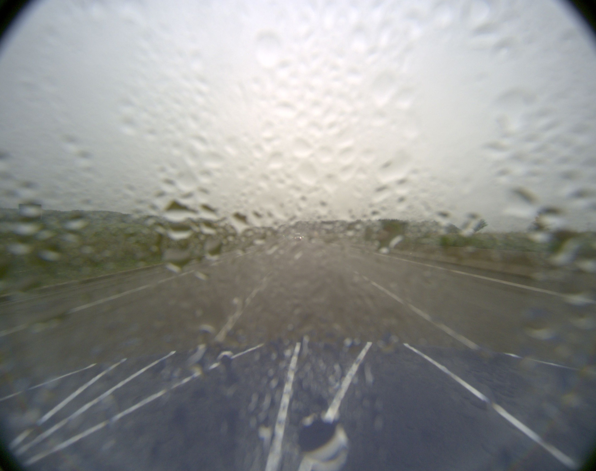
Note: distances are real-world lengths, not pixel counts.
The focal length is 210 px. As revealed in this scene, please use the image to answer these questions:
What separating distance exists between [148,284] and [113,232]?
12.1 metres

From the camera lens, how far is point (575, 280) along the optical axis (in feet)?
18.0

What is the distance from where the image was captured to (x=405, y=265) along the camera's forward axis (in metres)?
10.5

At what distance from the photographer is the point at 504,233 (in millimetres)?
29828

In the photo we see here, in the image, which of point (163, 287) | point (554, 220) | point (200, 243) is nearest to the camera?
point (163, 287)

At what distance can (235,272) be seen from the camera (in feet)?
32.7

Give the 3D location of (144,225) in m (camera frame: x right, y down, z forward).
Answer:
(-15.53, -1.20, 21.04)

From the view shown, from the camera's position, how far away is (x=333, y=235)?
4645cm

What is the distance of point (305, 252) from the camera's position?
20.2 m

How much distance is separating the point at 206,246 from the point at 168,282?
1908cm

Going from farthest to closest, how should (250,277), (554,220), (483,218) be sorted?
(483,218)
(554,220)
(250,277)

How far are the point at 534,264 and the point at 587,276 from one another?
1248mm

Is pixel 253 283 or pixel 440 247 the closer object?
pixel 253 283

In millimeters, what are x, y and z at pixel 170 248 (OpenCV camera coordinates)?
(-11501, 913, 18655)

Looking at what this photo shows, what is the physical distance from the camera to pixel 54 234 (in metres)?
12.3

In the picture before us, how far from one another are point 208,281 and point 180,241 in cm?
1481

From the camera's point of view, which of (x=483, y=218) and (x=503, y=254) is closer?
(x=503, y=254)

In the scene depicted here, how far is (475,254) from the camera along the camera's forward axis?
28.5ft

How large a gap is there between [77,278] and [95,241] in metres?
4.92

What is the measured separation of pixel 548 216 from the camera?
91.0 ft

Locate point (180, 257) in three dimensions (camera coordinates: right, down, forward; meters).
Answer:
(-10.51, 1.73, 18.57)

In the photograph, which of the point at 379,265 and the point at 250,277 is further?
the point at 379,265

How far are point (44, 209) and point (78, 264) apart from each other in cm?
2339
